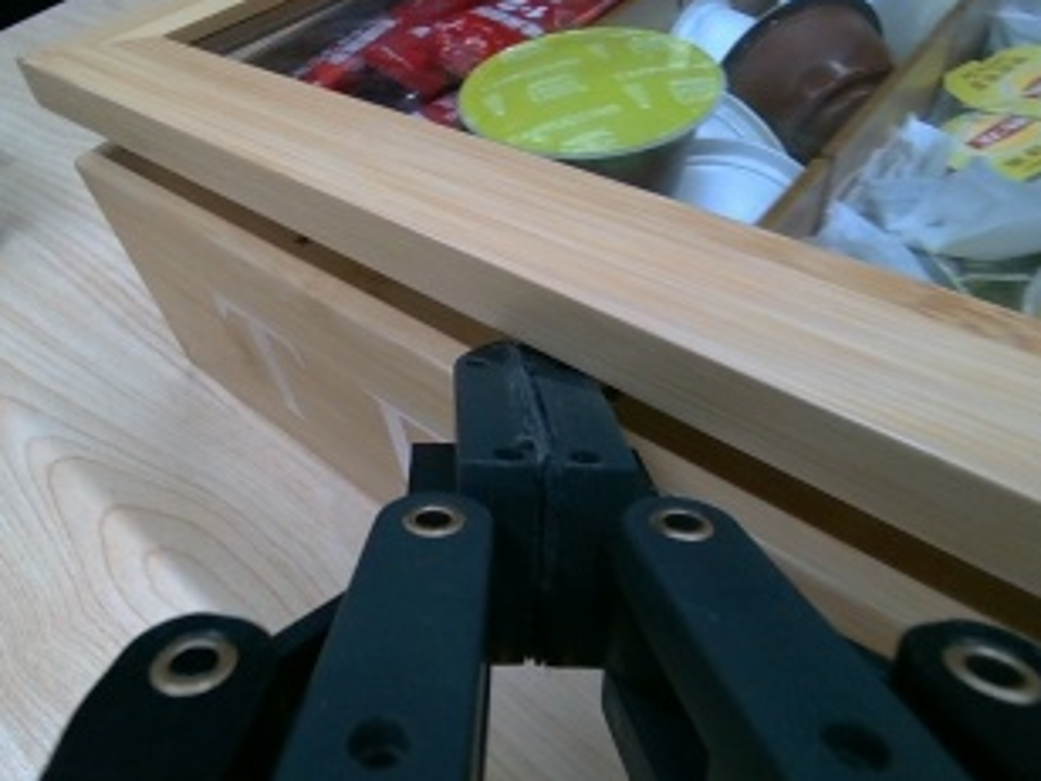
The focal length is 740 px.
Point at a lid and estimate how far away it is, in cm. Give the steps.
Location: (593, 92)
Endpoints: (461, 92), (721, 92)
Size in pixels = 721 - 461 = 260 px
Physical size: about 5.1 cm
Depth = focal length * physical size / size in pixels = 740 * 5.1 / 260 = 14.5 cm
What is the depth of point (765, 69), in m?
0.179
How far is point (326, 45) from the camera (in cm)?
19.1
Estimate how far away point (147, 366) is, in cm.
23.7
